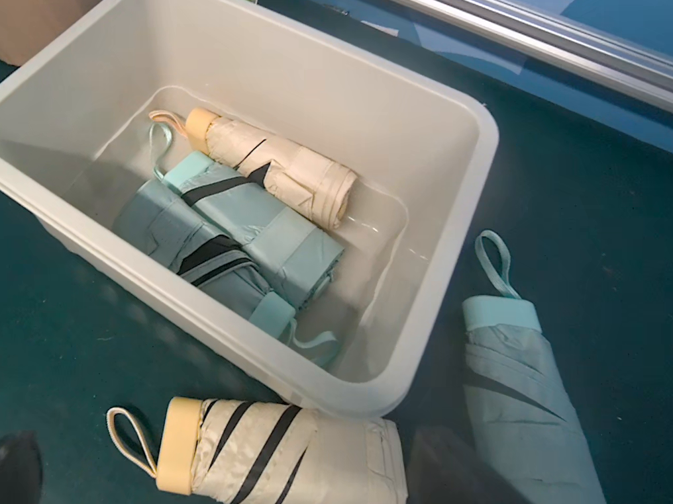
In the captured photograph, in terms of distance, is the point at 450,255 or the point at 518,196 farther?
the point at 518,196

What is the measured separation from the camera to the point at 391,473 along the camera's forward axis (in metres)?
0.31

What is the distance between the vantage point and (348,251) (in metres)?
0.42

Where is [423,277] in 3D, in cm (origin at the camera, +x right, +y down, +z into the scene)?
(4.3, 1.2, 26.5)

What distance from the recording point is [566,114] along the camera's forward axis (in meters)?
0.58

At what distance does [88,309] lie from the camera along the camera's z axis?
0.34 meters

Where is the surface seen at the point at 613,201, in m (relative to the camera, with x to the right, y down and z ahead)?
(0.262, -0.050, 0.531)

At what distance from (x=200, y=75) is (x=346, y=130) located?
140 mm

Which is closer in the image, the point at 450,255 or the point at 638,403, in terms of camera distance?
the point at 450,255

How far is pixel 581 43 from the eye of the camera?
490 millimetres

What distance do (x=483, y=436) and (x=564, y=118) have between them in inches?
14.52

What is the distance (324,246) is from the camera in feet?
1.26

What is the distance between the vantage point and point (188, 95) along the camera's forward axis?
39.9 cm

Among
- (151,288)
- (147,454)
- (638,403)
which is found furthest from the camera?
(638,403)

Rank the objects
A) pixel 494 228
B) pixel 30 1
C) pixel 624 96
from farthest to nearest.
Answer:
pixel 624 96
pixel 494 228
pixel 30 1

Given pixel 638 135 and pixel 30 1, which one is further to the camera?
pixel 638 135

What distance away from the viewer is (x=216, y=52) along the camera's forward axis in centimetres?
35.6

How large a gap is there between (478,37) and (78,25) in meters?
0.43

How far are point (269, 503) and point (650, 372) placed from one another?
329 mm

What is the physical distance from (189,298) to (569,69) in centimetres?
45.2

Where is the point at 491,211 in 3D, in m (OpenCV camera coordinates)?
(0.142, -0.039, 0.490)

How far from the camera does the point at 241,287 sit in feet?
1.08

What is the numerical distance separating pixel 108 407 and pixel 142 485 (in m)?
0.06
